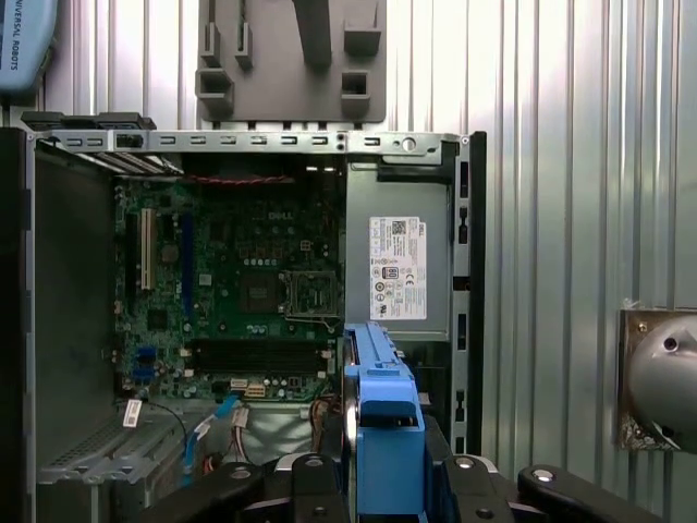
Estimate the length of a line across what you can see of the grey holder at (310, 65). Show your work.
Real span ≈ 20.4 cm
Opposite edges: (199, 61), (386, 61)
Span in the image = 386 − 199 = 187 px
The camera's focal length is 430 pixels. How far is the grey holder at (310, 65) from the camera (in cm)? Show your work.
Depth = focal length × real span / span in the image = 430 × 20.4 / 187 = 46.9 cm
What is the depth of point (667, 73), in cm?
48.7
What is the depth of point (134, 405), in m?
0.412
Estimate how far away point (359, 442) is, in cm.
13.1
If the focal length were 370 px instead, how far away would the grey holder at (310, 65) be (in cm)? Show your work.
Depth = focal length × real span / span in the image = 370 × 20.4 / 187 = 40.4 cm
